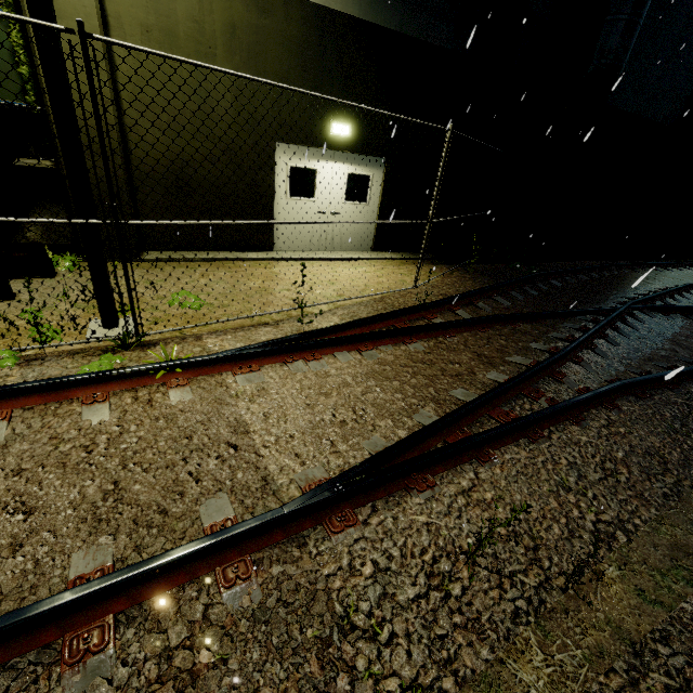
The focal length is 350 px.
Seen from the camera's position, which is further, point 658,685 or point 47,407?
point 47,407

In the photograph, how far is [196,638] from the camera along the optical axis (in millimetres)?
1805

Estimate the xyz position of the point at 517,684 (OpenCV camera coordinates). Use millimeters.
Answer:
(953, 1890, 1936)

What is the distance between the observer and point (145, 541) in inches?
86.0

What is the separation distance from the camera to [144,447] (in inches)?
112

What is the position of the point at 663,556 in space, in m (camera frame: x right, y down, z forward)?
(2.52, 1.66, 2.75)

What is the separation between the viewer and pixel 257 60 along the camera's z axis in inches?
275

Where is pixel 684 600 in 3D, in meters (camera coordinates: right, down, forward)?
(2.36, 1.77, 2.42)

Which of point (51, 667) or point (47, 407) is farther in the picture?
point (47, 407)

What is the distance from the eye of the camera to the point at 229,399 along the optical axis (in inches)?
138

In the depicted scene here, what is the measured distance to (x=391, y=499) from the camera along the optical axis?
267 centimetres

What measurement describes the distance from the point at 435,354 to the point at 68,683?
14.5 feet

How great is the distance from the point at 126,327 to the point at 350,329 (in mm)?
2870

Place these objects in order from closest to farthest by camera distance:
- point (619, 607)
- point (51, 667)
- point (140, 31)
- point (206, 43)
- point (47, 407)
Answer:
point (51, 667), point (619, 607), point (47, 407), point (140, 31), point (206, 43)

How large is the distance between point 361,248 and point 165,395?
787cm

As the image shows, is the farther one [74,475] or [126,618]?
[74,475]

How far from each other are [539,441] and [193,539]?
320cm

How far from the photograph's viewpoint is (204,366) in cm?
377

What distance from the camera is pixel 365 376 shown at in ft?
13.8

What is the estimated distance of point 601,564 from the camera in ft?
8.61

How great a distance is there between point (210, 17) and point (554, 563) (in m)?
9.47

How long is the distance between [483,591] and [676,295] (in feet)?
37.6

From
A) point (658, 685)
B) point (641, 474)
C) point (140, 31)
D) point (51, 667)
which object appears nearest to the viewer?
point (51, 667)
